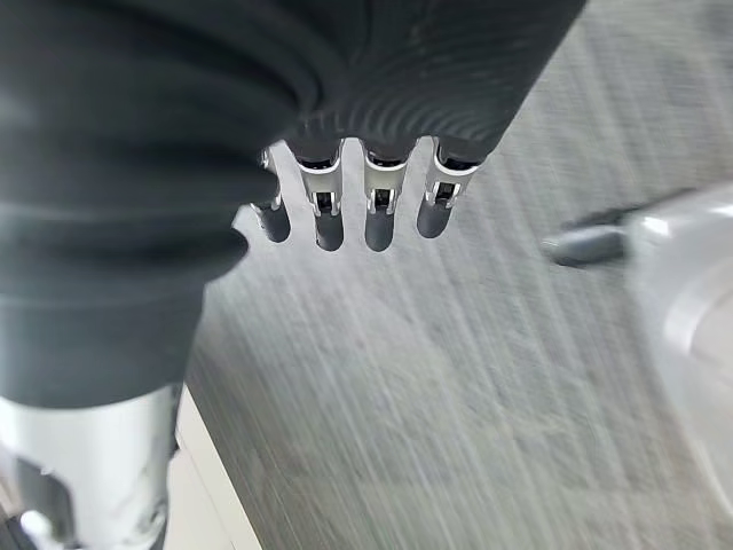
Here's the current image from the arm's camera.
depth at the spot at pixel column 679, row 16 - 16.8in
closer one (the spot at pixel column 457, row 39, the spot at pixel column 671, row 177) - the spot at pixel column 457, row 39
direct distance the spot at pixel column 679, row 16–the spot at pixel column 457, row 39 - 23.9in
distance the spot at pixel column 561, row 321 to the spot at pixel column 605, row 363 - 3.7in
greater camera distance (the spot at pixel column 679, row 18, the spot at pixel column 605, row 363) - the spot at pixel column 605, row 363
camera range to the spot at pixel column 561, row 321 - 24.2in
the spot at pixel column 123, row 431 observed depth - 2.6in
